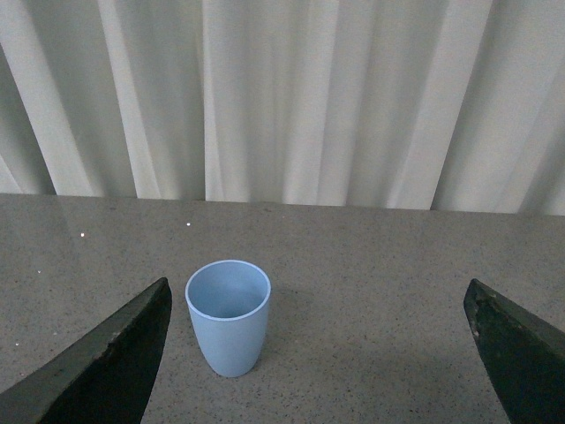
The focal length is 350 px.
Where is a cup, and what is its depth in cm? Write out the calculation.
Position in the image: (228, 291)
Edge pixels: (228, 260), (228, 376)
Size in the image = 376 - 260 = 116 px
Actual size ≈ 11.8 cm
Depth = focal length × actual size / size in the image = 350 × 11.8 / 116 = 35.6 cm
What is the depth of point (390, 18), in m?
0.504
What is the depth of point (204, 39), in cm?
50.6
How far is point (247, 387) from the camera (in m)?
0.356
